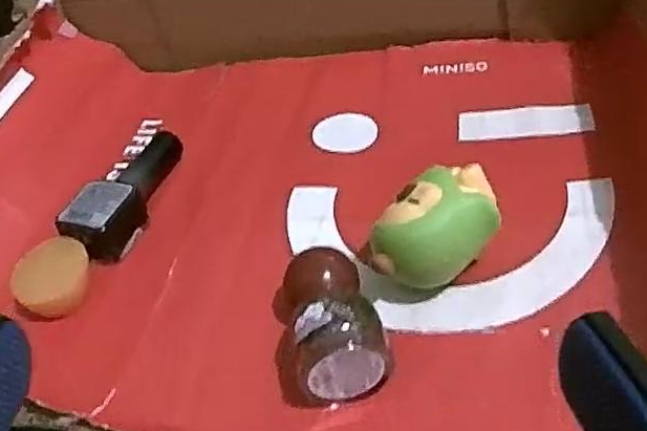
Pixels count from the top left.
the green toy width across = 1.9 in
the brown jar z-depth = 7.4 in
distance camera to the green toy = 8.1 in
